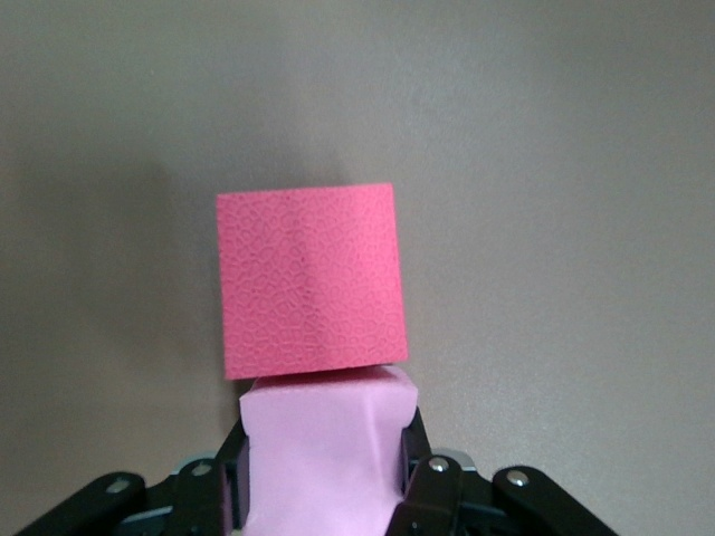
1. Which is the more distant of the pink cube at <324, 458> and the surface at <553, 137>?
surface at <553, 137>
2. Which is the more distant of the surface at <539, 221> and the surface at <218, 480>?
surface at <539, 221>
3. Tell me the distance from the viewpoint to the surface at <5, 261>. (in m) Just the number.
0.201
4. Estimate how far the surface at <539, 221> lies from the pink cube at <324, 458> in the physical scene. (in m) Just the number.
0.145
5. How far off is the surface at <597, 257> from the surface at <218, 480> in m? Just the number.
0.186
6. Estimate how far from the lens the surface at <188, 284> is. (in m) Just the number.
0.200
7. Quick one: depth of the surface at <597, 257> in m? Just the number.
0.204
